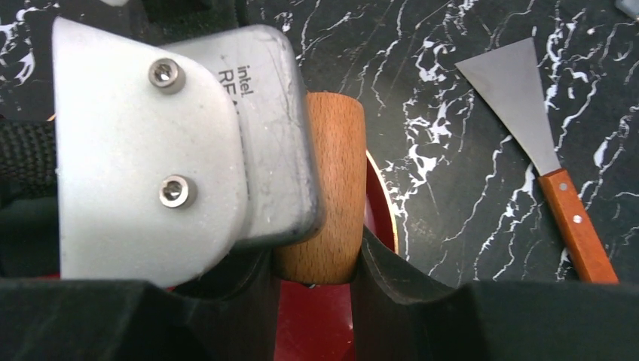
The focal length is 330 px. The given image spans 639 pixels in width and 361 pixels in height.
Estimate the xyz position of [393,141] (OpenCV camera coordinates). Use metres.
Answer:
(0.065, -0.037, 0.290)

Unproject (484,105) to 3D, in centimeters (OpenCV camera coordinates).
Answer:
(15.2, -7.3, 30.1)

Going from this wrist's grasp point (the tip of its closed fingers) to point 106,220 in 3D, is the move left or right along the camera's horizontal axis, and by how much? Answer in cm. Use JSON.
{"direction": "left", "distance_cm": 2.8}

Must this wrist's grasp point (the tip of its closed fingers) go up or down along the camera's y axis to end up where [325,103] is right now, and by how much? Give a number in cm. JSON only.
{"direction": "up", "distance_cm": 4.5}

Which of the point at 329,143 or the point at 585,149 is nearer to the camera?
the point at 329,143

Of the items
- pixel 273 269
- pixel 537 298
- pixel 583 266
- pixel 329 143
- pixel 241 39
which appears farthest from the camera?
pixel 583 266

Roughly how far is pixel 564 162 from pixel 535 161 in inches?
1.29

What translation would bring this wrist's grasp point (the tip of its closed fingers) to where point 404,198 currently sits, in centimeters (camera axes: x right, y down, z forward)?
(8.2, -0.4, 13.8)

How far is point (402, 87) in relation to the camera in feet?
0.969

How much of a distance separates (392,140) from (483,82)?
10.4 centimetres

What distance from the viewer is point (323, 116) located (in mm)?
111

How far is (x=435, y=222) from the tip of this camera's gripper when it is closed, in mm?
178

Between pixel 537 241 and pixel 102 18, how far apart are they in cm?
43.1

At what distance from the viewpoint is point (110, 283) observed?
0.112ft

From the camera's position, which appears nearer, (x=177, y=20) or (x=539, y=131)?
(x=177, y=20)

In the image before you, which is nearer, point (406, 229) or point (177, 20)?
point (177, 20)

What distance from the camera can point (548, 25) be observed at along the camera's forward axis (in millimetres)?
314

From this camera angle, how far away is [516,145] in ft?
0.986

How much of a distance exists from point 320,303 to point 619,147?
31.9cm

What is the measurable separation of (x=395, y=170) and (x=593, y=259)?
7.43 inches

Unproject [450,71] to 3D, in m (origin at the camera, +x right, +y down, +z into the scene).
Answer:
(0.120, -0.105, 0.301)

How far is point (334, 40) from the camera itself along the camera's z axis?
0.293 meters

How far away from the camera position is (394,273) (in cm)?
8.3

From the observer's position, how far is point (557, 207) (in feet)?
0.941

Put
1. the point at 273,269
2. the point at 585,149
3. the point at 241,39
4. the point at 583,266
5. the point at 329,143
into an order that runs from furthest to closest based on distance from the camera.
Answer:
1. the point at 585,149
2. the point at 583,266
3. the point at 329,143
4. the point at 273,269
5. the point at 241,39

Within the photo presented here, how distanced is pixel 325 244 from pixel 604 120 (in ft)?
1.155

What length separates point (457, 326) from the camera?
3.2 cm
